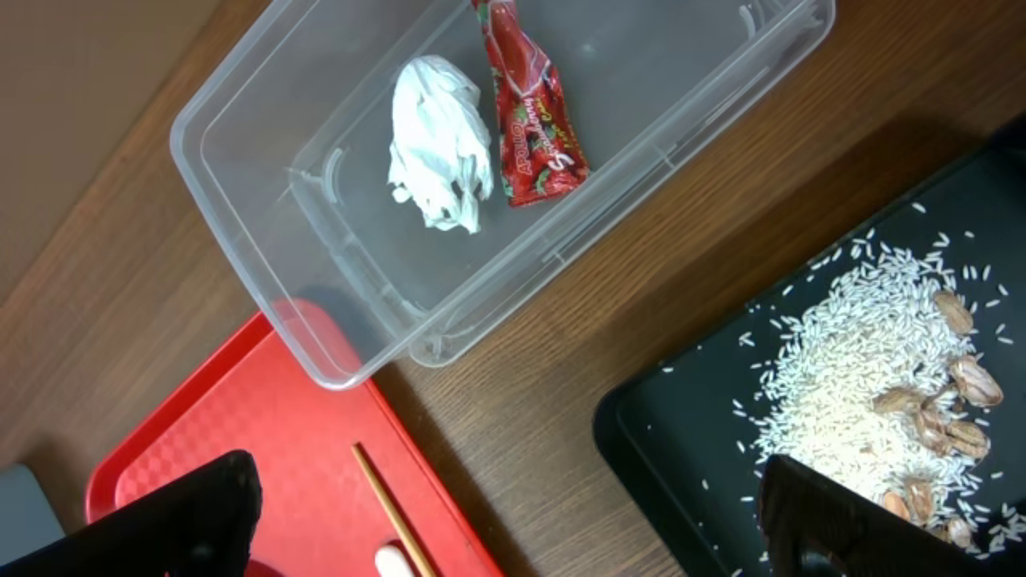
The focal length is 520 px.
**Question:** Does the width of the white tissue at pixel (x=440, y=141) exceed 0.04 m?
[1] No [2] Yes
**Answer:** [2] Yes

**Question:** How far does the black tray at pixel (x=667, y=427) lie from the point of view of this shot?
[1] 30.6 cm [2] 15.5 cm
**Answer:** [1] 30.6 cm

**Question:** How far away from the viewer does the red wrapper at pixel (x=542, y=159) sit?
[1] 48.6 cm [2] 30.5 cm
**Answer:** [2] 30.5 cm

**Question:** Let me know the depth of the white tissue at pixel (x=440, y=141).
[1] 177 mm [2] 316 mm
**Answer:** [2] 316 mm

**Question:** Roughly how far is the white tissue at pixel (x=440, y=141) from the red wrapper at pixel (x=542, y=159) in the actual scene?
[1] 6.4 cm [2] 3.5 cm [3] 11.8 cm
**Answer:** [1] 6.4 cm

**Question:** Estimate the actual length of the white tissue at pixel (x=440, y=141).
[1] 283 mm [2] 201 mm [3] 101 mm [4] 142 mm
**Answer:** [3] 101 mm

